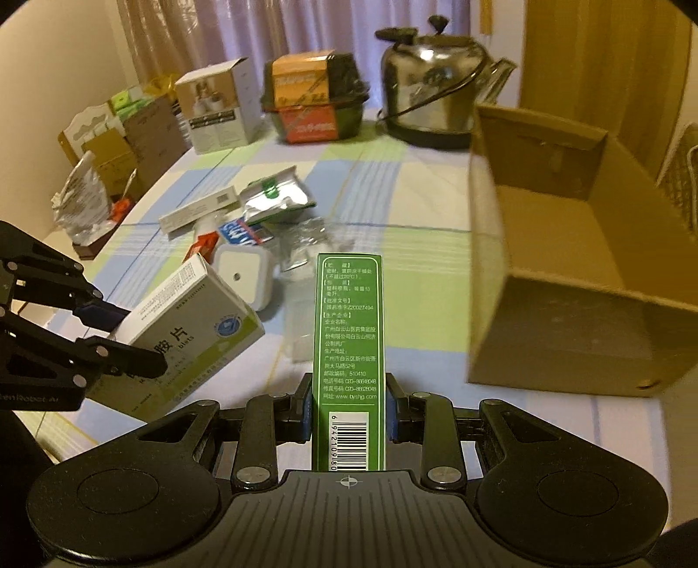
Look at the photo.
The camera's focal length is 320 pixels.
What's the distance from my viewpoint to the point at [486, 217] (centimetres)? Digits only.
24.0

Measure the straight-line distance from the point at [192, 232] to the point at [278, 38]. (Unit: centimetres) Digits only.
132.5

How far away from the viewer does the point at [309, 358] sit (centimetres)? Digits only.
29.0

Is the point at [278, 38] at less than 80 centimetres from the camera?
nope

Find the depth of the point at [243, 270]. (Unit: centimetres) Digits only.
31.0

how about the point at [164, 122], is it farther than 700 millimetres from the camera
yep

